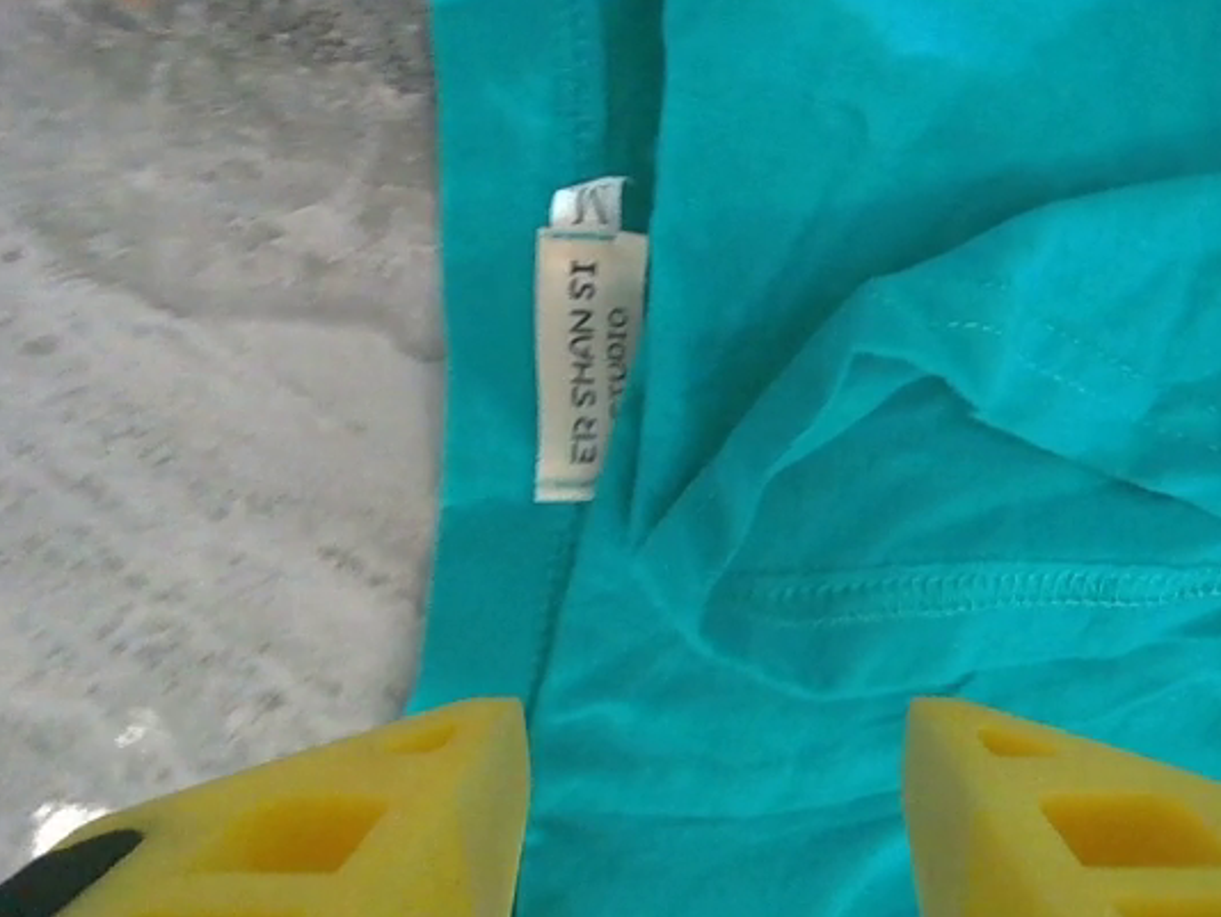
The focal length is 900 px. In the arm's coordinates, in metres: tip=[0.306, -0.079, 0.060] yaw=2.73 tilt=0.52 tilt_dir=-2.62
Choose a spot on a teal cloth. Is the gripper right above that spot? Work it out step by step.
Teal cloth: at (1023, 163)
Where the gripper would land: (624, 642)
Offset right in the picture ≈ 0.065 m
Offset up in the picture ≈ 0.073 m
Picture right, in the arm's axes = (cos(yaw), sin(yaw)) = (cos(2.73), sin(2.73)) = (-0.916, 0.400)
Picture up, in the arm's axes = (-sin(yaw), cos(yaw)) = (-0.400, -0.916)
Move = offset right · picture right + offset up · picture up = 0.065 · (-0.916, 0.400) + 0.073 · (-0.400, -0.916) = (-0.089, -0.041) m
New position = tip + move = (0.306, -0.079) + (-0.089, -0.041) = (0.217, -0.120) m
Length of the move = √((-0.089)² + (-0.041)²) = 0.098 m
Lined up (within 0.02 m)? 0.098 ≥ 0.02, so no
